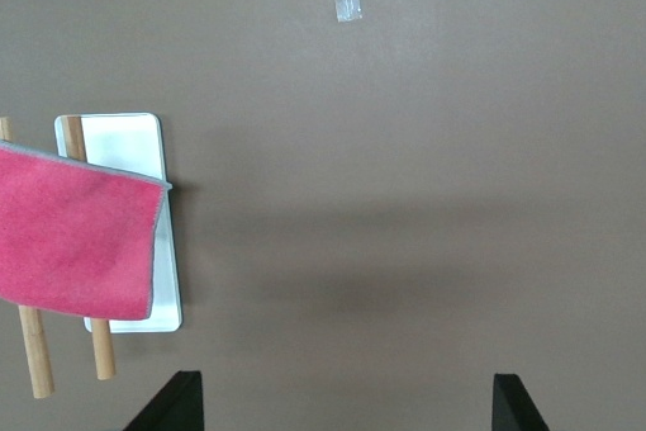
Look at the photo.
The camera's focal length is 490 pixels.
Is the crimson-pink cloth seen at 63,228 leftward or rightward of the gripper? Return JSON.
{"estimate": "left"}
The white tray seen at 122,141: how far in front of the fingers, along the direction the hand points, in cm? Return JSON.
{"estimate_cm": 35.4}
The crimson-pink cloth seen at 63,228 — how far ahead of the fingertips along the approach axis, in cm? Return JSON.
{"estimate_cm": 23.8}
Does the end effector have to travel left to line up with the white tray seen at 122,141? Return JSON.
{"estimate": true}
